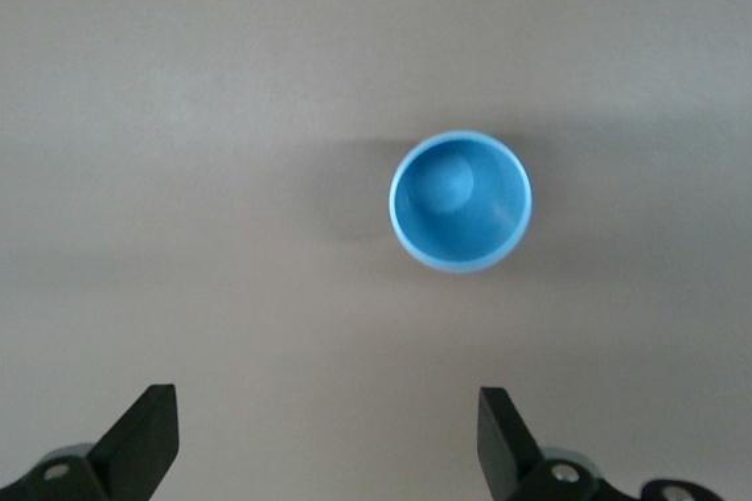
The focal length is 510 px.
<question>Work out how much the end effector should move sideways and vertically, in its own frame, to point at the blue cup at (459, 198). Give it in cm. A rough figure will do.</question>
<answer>Right by 8 centimeters, then up by 6 centimeters.</answer>
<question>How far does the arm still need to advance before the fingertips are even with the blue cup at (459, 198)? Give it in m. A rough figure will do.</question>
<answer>Roughly 0.21 meters.</answer>
